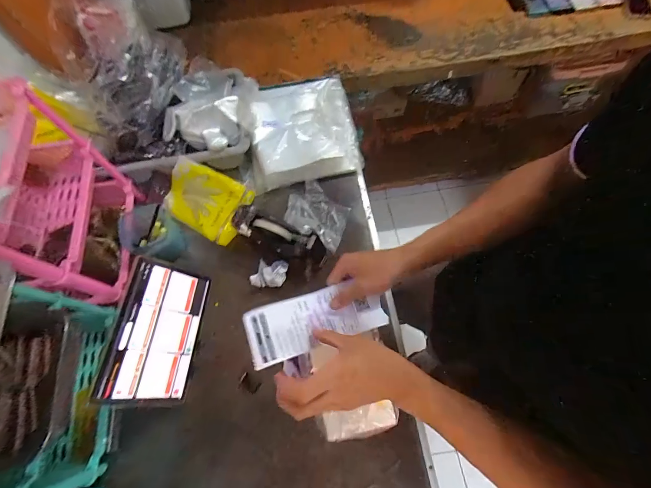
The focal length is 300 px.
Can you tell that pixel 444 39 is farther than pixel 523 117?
No

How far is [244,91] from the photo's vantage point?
2.462 ft

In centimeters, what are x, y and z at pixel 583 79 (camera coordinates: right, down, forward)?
(112.5, -72.1, 128.7)

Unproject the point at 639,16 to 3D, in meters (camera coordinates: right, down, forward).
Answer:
(0.948, -0.688, 0.891)

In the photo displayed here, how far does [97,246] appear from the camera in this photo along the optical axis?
0.655 m

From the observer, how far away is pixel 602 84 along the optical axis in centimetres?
130.8

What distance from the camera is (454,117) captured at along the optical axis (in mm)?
1587

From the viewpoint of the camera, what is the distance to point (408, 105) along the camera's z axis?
5.034ft

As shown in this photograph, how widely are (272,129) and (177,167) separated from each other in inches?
10.08

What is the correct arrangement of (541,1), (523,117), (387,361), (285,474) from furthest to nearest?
(523,117) → (541,1) → (285,474) → (387,361)

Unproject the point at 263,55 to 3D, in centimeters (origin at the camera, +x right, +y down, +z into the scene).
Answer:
(-21.8, -66.5, 103.8)

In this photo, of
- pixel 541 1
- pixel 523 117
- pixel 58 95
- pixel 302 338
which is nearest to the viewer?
pixel 302 338

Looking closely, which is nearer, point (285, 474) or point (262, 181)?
point (285, 474)

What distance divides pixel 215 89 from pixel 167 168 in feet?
0.797

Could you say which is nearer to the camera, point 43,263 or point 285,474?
point 43,263

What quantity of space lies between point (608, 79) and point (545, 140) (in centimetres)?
33.2

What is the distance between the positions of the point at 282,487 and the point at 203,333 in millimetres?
327

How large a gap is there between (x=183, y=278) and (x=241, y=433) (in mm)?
328

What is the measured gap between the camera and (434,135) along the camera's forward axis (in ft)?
5.370

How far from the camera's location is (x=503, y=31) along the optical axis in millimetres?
903

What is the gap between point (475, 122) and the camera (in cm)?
155.7

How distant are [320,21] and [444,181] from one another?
94.6 centimetres

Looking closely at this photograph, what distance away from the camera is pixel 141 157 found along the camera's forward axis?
27.44 inches
